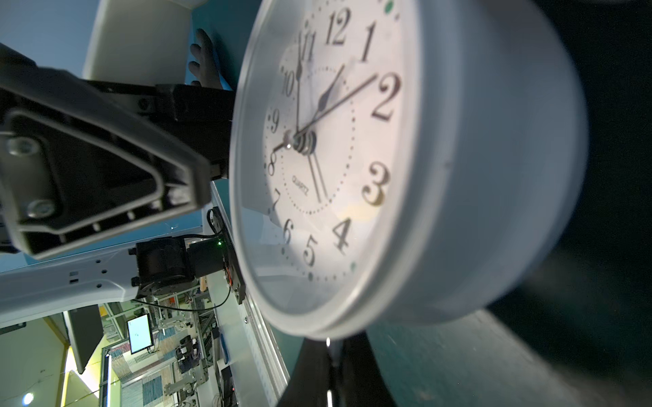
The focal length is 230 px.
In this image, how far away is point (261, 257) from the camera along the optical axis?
9.5cm

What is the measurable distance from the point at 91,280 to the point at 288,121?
44.5 cm

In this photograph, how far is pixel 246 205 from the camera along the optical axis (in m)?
0.11

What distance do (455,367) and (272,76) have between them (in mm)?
146

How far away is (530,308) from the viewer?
0.08m

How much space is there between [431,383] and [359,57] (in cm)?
13.8

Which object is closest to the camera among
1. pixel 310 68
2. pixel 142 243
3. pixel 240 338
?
pixel 310 68

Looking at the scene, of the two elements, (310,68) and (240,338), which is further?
(240,338)

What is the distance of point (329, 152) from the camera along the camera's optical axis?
2.92 inches

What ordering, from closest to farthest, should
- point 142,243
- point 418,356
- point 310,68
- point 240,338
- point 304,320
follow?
point 304,320
point 310,68
point 418,356
point 142,243
point 240,338

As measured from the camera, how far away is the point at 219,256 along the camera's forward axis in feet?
1.51

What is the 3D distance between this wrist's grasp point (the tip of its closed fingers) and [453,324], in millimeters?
55

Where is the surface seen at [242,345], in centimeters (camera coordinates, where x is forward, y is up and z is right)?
(48.1, -29.8, -17.6)

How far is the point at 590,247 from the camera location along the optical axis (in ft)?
0.21

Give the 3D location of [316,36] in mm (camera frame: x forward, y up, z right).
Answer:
(82, 52, -3)

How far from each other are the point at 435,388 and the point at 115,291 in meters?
0.46

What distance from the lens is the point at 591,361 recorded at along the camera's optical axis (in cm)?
6.6

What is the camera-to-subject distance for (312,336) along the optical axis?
0.06 meters

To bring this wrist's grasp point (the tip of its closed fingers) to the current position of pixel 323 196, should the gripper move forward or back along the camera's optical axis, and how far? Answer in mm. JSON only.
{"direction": "back", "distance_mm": 20}

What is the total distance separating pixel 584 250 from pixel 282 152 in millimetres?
101

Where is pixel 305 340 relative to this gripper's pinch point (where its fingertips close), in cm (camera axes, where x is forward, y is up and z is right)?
(-1.7, 0.3, -0.8)

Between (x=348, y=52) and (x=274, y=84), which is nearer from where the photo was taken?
(x=348, y=52)

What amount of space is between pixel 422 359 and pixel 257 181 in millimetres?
116

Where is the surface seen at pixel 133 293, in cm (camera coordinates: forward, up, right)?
(37.2, -15.3, -31.3)

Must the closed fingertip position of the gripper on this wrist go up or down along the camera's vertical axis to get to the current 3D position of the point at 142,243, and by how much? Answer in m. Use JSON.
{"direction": "down", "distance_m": 0.028}

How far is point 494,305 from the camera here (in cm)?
8.4

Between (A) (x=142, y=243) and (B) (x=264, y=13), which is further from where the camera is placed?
(A) (x=142, y=243)
